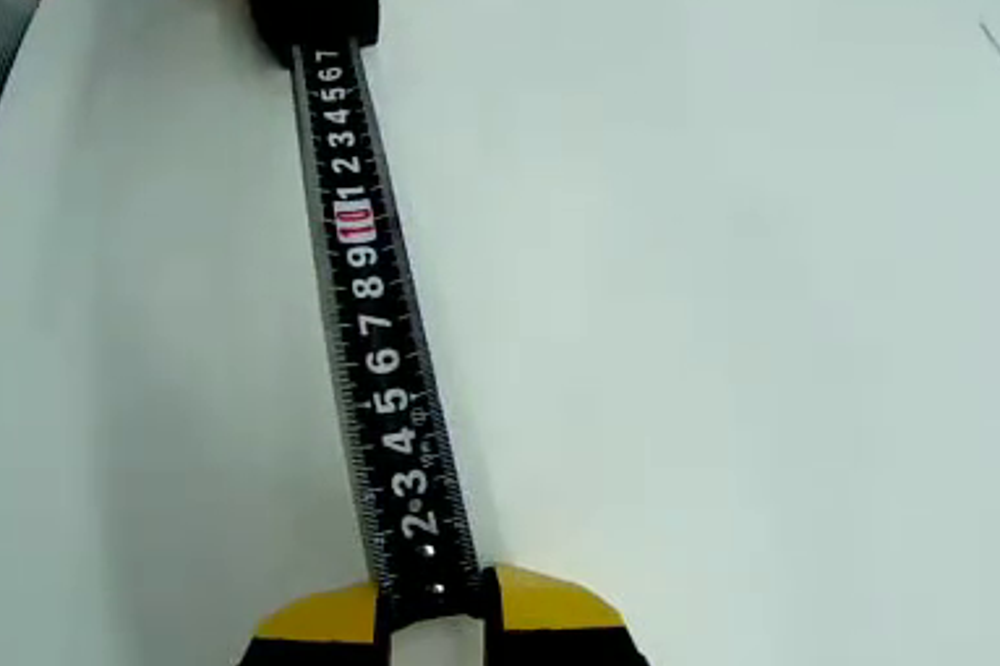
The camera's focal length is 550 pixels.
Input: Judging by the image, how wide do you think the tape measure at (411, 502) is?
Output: Roughly 24 mm.
